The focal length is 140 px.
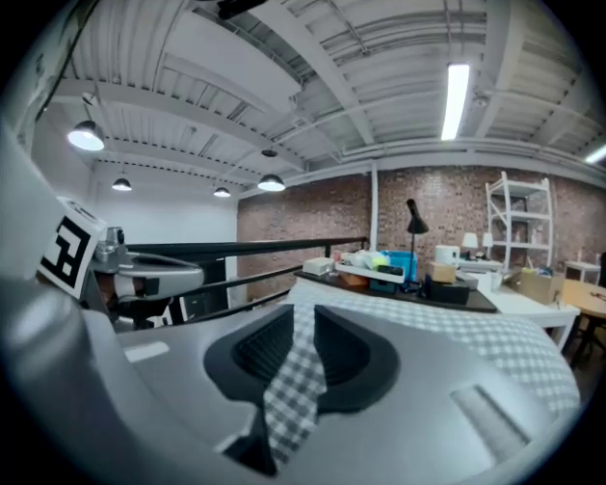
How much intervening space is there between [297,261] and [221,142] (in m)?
3.568

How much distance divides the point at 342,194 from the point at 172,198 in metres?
5.653

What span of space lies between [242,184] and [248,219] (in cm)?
172.5

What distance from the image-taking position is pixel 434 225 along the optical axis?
203.7cm

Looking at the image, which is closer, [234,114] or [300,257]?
[234,114]

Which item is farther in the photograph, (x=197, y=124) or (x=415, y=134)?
(x=415, y=134)

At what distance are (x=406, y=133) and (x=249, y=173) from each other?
178.34 inches

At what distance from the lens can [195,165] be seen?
309.4cm

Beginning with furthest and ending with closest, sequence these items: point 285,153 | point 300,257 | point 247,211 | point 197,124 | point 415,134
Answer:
point 247,211 → point 300,257 → point 285,153 → point 415,134 → point 197,124

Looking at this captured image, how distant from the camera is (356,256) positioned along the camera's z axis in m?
0.876

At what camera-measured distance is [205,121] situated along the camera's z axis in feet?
5.318

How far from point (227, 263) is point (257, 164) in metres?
4.567

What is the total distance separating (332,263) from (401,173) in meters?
2.569

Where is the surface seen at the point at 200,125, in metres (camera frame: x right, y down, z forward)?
(-1.656, -1.855, 1.640)

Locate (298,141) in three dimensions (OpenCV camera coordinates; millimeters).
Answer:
(-107, -2183, 2737)

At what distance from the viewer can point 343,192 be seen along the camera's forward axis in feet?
10.345

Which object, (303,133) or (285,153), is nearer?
(303,133)

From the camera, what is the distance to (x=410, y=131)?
1.866m

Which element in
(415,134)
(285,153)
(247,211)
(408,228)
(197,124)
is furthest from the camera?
(247,211)

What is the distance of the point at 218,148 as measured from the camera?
9.457 feet

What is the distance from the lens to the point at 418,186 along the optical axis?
2156 mm

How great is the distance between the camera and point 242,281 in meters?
0.832

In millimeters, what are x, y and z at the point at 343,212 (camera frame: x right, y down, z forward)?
(917, -674, 3177)
